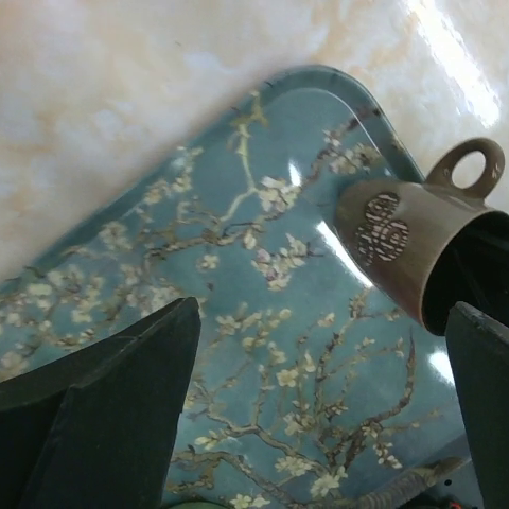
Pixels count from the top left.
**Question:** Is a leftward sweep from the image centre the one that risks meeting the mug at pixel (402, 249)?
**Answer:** no

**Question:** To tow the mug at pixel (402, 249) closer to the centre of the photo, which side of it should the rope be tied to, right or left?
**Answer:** left

